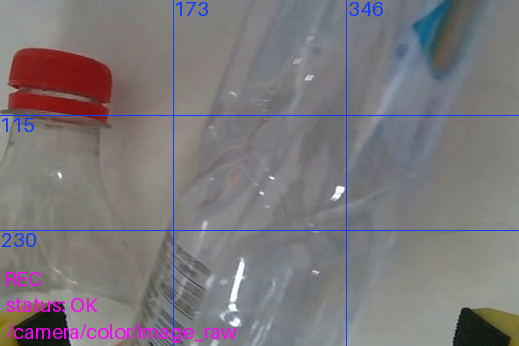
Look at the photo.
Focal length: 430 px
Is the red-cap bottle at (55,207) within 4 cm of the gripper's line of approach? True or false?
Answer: False.
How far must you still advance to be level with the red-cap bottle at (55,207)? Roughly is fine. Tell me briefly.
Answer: 5 cm.
